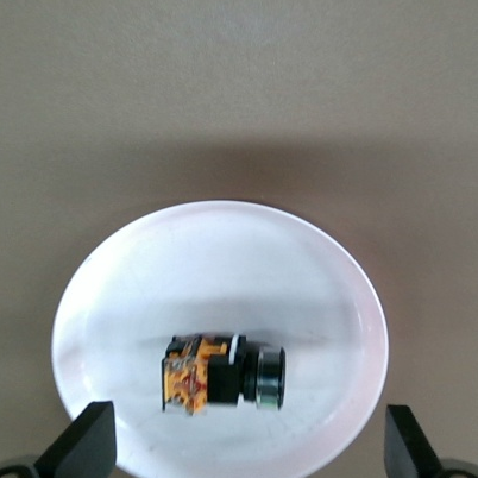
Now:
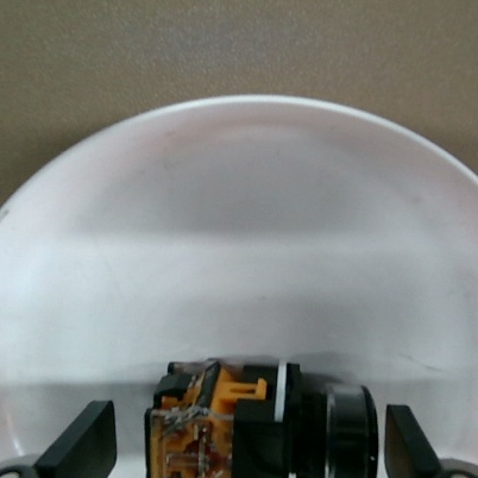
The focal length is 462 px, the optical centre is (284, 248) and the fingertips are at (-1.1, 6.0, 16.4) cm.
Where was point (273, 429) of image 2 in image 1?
[229, 368]
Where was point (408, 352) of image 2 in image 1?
[310, 329]
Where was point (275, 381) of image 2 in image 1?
[230, 344]
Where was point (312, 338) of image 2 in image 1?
[254, 321]
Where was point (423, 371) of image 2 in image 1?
[319, 339]
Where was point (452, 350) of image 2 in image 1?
[334, 328]
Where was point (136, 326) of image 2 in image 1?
[154, 315]
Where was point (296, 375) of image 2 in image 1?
[243, 341]
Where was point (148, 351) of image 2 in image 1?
[161, 329]
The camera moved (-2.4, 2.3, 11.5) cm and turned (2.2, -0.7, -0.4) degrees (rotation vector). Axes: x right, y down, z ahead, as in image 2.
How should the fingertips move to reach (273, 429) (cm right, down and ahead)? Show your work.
In image 1: (229, 368)
Lens distortion: small
Corrected for the turn = (229, 368) rotated by (-2.2, 0.7, 0.4) degrees = (233, 387)
Shift in y = 387 − 429 = -42 px
Pixels from centre = 387 − 248 = 139 px
Depth = (focal length × move down − pixels from centre × move ahead) ÷ shift = (462 × 2.3 − 139 × 11.5) ÷ (-42) = (1062.6 − 1598.5) ÷ (-42) = -535.9 ÷ (-42) = 12.8 cm
Right of the camera = (x − centre x) × depth ÷ focal length = (273 − 284) × 12.8 ÷ 462 = -0.3 cm
Down from the camera = (y − centre y) × depth ÷ focal length = (429 − 248) × 12.8 ÷ 462 = 5.0 cm
Offset = (right, down, depth) − fingertips = (-0.3, 5.0, 12.8) − (-1.1, 6.0, 16.4) = (0.8, -1.0, -3.6) cm
Between the fingers? maybe
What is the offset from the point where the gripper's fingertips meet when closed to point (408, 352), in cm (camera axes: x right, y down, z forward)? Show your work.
In image 1: (310, 329)
Lens distortion: small
Corrected for the turn = (310, 329) rotated by (-2.2, 0.7, 0.4) degrees = (315, 348)
Shift in x = 315 − 408 = -93 px
Pixels from centre = 315 − 284 = 31 px
Depth = (focal length × move right − pixels from centre × move ahead) ÷ shift = (462 × (-2.4) − 31 × 11.5) ÷ (-93) = (-1108.8 − 356.5) ÷ (-93) = -1465.3 ÷ (-93) = 15.8 cm
Right of the camera = (x − centre x) × depth ÷ focal length = (408 − 284) × 15.8 ÷ 462 = 4.2 cm
Down from the camera = (y − centre y) × depth ÷ focal length = (352 − 248) × 15.8 ÷ 462 = 3.6 cm
Offset = (right, down, depth) − fingertips = (4.2, 3.6, 15.8) − (-1.1, 6.0, 16.4) = (5.3, -2.4, -0.6) cm
Between the fingers? no
